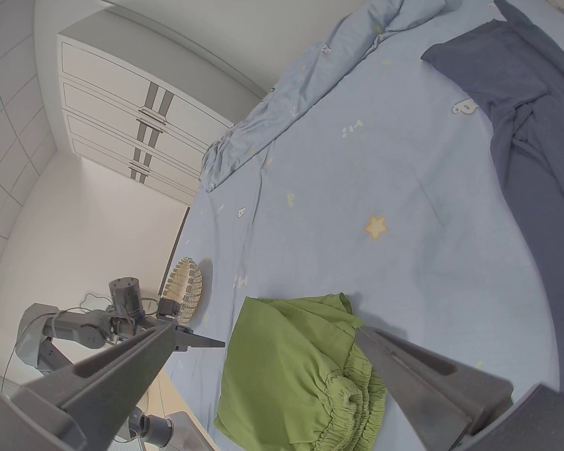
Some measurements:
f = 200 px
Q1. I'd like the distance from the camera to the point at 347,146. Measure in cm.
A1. Depth: 38.3 cm.

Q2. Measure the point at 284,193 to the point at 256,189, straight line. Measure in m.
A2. My estimate is 0.155 m.

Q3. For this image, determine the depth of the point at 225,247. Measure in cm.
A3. It's 61.8 cm away.

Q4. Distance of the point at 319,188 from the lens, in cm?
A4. That's 39.8 cm.

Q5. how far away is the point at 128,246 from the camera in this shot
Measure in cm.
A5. Maybe 267.6 cm.

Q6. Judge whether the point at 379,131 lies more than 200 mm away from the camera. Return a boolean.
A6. True

